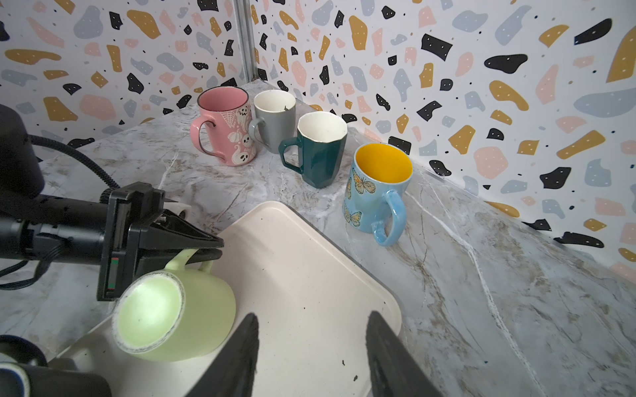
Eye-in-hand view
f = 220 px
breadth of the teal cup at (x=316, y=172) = 9 cm
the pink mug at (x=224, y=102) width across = 10 cm
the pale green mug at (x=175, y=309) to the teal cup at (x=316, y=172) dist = 27 cm
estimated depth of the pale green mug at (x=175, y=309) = 20 cm
